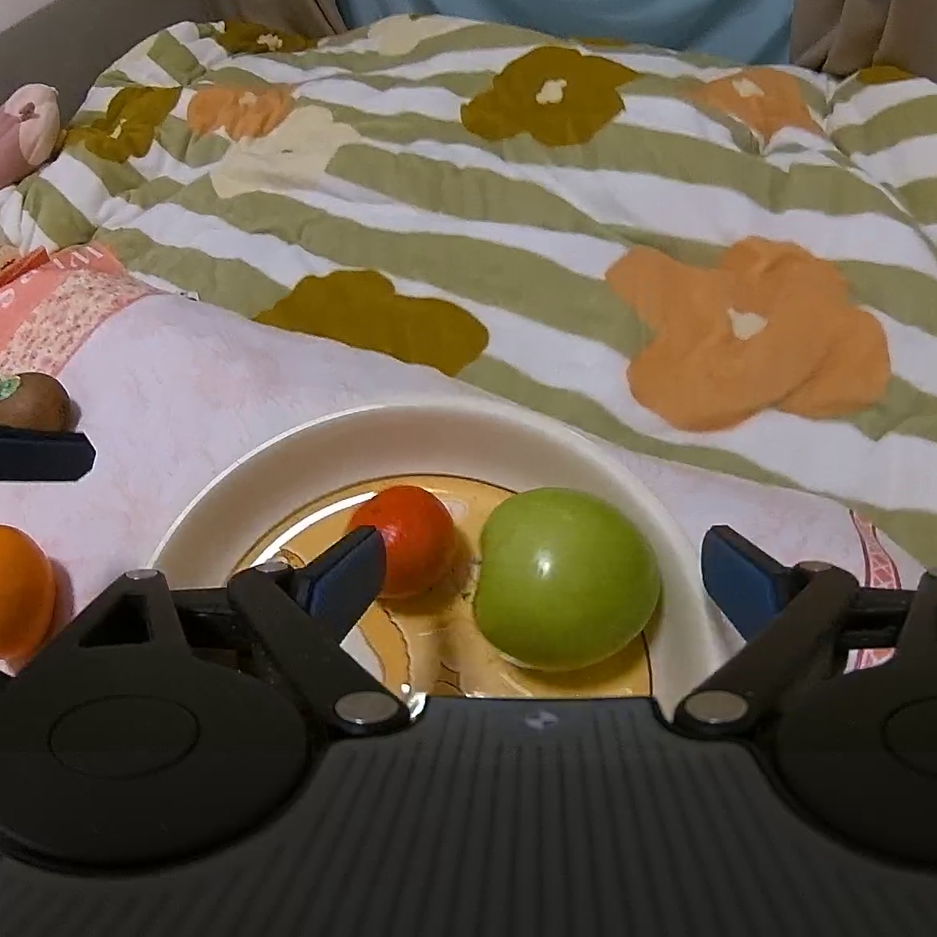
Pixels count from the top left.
> Depth of the orange located at <417, 528> from the viewer in centimetres? Round it. Reply in plain English.
Somewhere near 18 centimeters.
> What is the direct line distance between the plate located at <289, 499> and the green apple located at <568, 581> in centimetres? Round it. Reply in plain English.
Straight line: 12 centimeters.
> Depth-wise, which is further back, the plate located at <289, 499> or the green-striped flowered quilt located at <780, 276>? Reply in plain English.
The farther one is the green-striped flowered quilt.
> What's the minimum gripper opening that fits around the green apple located at <568, 581> in centimetres? Round it. Reply in plain English.
My estimate is 5 centimeters.
> Estimate the real-world distance between the orange located at <417, 528> and the green-striped flowered quilt located at <780, 276>. (in centimetres) Round it. Reply in plain English.
About 48 centimeters apart.
